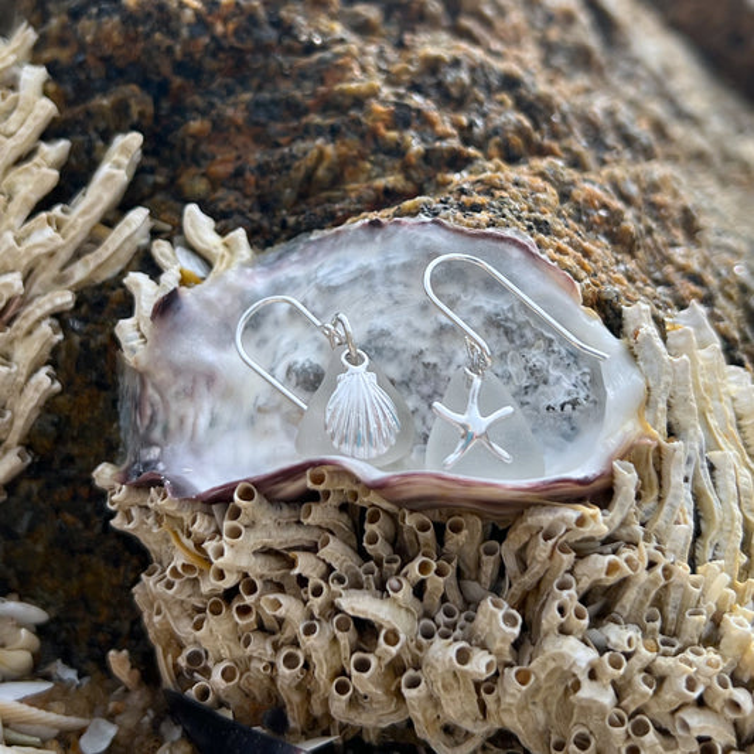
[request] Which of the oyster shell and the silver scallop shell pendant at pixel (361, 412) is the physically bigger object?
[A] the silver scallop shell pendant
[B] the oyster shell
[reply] [B] the oyster shell
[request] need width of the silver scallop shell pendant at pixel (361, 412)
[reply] 10 millimeters
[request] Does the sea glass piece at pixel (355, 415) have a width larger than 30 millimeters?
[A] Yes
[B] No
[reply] [B] No
